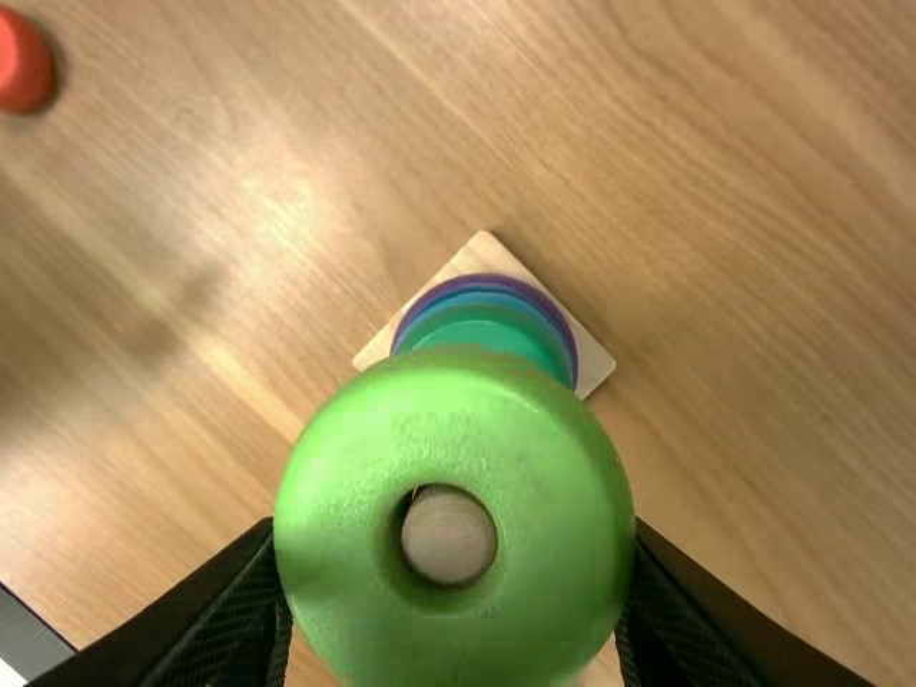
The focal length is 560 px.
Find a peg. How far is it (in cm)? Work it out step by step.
Pixel: (448, 537)
Edges: (405, 515), (493, 559)
Size in the image = √((493 − 405)² + (559 − 515)²) = 98 px
Real size ≈ 1.5 cm
Depth = focal length × real size / size in the image = 560 × 1.5 / 98 = 8.6 cm
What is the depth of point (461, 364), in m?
0.083
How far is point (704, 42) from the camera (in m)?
0.237
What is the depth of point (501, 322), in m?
0.166
